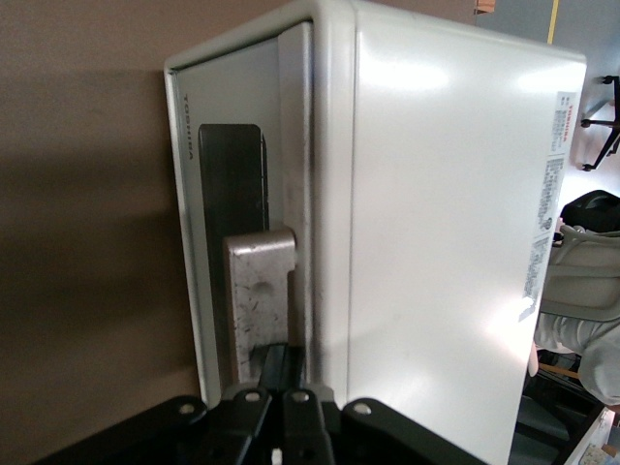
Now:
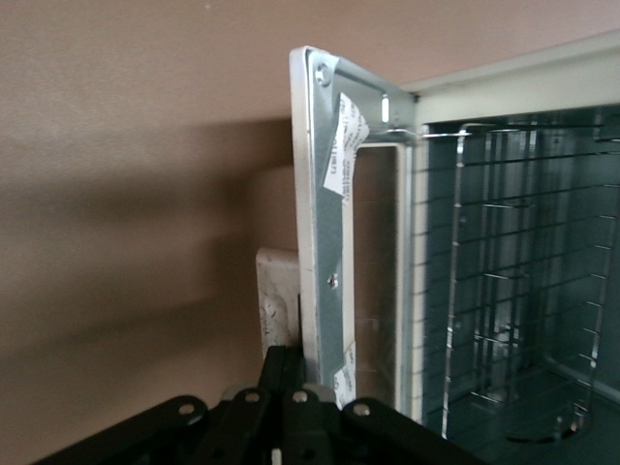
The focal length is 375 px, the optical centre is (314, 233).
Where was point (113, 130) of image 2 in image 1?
out of view
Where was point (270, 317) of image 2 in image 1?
moved
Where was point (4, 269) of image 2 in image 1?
out of view
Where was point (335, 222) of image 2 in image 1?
moved
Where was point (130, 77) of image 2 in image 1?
out of view
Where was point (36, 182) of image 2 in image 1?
out of view
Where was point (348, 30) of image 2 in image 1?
out of view
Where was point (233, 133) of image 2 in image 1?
out of view
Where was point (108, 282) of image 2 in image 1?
out of view
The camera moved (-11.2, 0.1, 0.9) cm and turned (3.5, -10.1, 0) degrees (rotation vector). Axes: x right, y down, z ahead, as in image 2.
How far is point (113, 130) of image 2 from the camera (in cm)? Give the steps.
In image 1: out of view, so can't triangulate
Depth ≈ 21.3 cm
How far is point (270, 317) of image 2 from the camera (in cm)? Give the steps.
In image 1: it moved, so can't triangulate
Depth ≈ 16.0 cm
